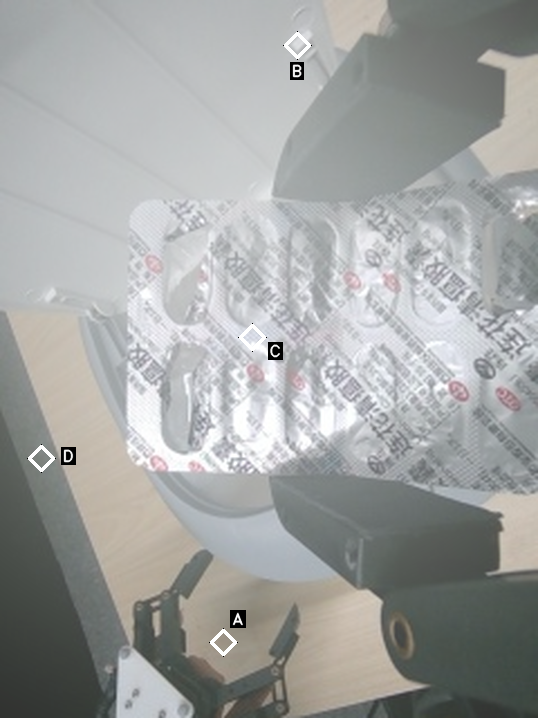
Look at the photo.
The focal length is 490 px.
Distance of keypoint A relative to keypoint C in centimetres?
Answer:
49.8
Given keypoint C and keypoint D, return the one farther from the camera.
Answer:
keypoint D
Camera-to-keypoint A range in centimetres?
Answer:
48.6
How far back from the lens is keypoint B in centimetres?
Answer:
17.1
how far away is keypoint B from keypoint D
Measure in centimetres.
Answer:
143.5
